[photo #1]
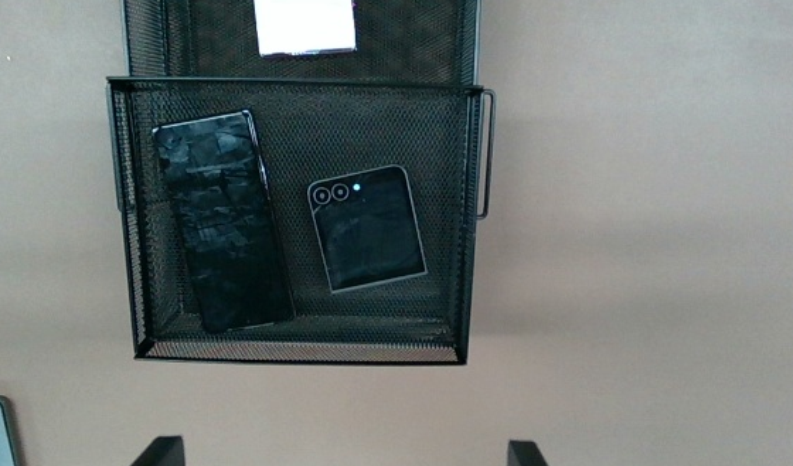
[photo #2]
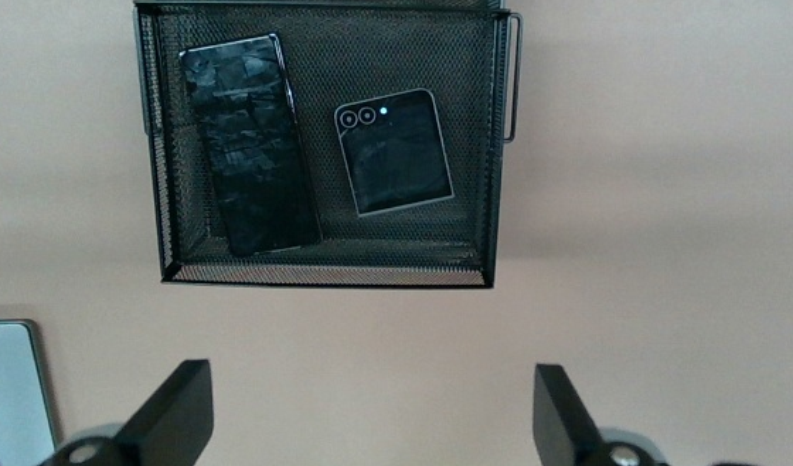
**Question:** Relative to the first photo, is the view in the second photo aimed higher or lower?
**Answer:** Lower.

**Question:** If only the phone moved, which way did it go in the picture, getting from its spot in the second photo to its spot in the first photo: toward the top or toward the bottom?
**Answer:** Toward the bottom.

